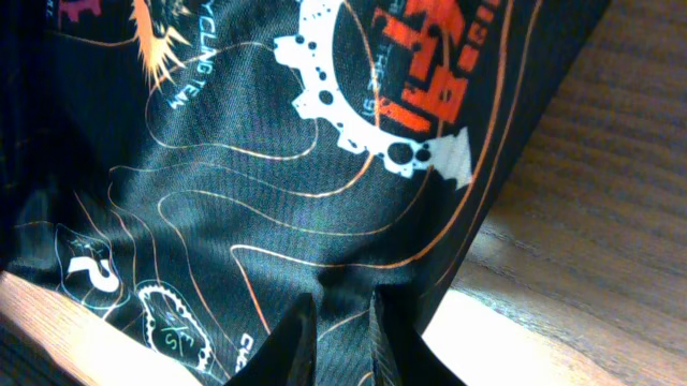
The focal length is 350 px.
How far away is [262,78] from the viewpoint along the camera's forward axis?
0.080 meters

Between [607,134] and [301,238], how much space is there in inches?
2.79

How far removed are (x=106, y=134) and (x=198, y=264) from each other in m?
0.057

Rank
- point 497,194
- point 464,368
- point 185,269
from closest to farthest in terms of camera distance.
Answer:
point 497,194 < point 464,368 < point 185,269

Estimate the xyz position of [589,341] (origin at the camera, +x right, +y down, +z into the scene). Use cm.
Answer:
(6.1, 3.6, 8.4)

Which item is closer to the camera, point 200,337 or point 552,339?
point 552,339

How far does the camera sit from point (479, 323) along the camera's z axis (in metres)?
0.095

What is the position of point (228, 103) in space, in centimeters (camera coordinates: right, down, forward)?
(-2.9, -2.2, 8.8)

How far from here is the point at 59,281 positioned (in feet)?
0.564

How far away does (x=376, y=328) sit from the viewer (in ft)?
0.266

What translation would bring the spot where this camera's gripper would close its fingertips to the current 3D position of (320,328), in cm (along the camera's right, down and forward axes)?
(-0.5, 0.4, 0.3)

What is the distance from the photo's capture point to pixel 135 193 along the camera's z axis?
0.123 m

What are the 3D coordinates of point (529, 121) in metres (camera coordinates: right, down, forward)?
(0.036, -0.013, 0.066)

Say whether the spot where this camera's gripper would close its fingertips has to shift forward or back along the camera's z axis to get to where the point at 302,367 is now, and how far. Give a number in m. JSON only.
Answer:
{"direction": "back", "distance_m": 0.026}

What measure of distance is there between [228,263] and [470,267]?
0.239 feet

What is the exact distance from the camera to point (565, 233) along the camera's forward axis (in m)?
0.078

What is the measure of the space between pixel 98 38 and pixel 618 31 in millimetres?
135

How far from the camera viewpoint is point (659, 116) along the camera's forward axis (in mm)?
64

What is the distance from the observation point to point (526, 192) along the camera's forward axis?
7.8 cm

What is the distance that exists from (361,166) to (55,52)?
0.123m

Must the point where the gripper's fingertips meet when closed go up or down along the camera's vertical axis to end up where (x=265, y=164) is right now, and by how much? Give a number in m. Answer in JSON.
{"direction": "up", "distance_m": 0.042}

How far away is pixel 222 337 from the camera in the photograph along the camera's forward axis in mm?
123

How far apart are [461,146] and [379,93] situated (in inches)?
0.72

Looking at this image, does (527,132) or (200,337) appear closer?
(527,132)

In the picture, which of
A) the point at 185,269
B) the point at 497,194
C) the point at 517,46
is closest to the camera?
the point at 517,46

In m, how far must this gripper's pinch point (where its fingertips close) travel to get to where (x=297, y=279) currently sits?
0.016
